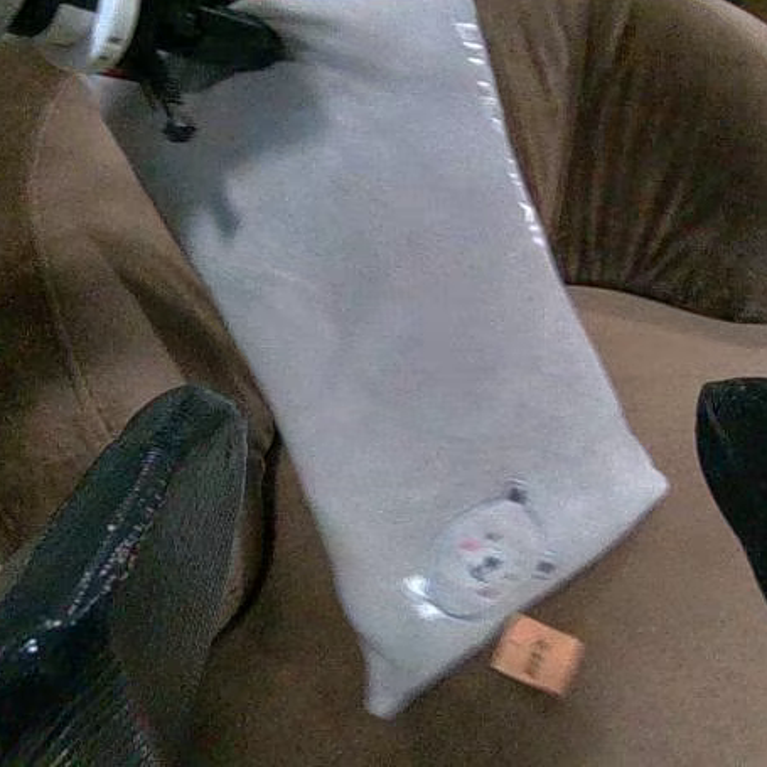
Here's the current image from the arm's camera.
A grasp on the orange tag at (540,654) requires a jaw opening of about 5 centimetres.
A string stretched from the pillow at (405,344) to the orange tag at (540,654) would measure 22 centimetres.
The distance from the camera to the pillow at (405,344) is 45 centimetres.
